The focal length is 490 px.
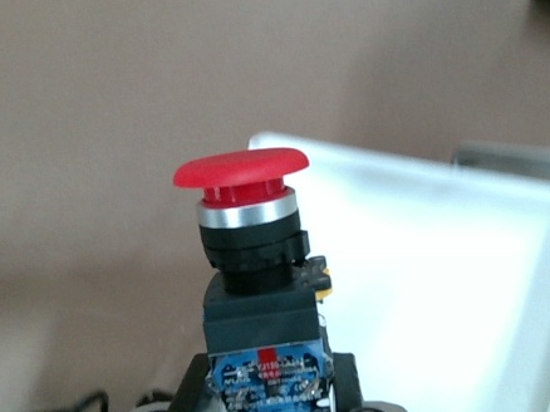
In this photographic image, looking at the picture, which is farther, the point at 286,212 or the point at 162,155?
the point at 162,155

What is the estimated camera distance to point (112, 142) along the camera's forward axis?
0.433 meters

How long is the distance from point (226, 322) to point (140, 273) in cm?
33.6

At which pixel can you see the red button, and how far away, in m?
(241,182), 0.134 m

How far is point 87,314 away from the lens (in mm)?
467

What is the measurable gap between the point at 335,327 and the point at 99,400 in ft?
0.895

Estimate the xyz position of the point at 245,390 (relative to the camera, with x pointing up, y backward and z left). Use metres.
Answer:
(-0.054, -0.143, 0.008)

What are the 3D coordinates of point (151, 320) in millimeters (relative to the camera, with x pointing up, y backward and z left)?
(-107, -462, 115)

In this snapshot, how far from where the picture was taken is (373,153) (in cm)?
42.0

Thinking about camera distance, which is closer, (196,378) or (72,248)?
(196,378)

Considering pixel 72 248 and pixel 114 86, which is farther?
pixel 72 248

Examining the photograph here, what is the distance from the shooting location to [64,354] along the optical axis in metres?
0.476

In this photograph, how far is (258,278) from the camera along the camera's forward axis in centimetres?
14.0

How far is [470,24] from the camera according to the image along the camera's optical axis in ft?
1.286

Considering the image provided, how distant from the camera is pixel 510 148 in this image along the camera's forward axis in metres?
0.400

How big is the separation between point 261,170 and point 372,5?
316mm

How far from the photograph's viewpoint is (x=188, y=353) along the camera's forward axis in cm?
46.4

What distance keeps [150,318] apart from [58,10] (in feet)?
0.919
